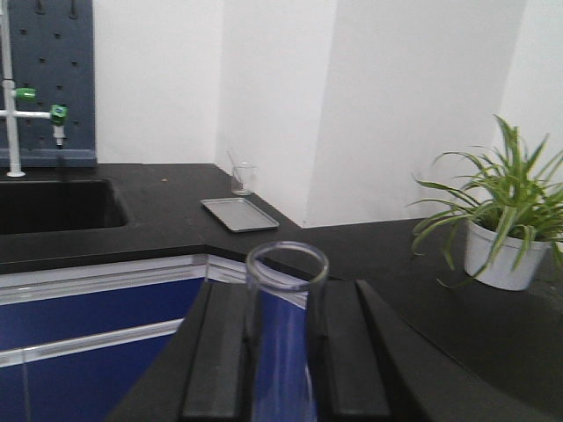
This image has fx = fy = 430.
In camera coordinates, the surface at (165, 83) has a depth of 1.60 metres.
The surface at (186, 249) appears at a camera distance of 1.01 metres.
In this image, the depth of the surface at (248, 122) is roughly 1.47 metres.
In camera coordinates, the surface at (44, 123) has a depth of 1.44 metres.
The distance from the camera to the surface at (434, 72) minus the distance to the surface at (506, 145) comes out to 0.21 metres.
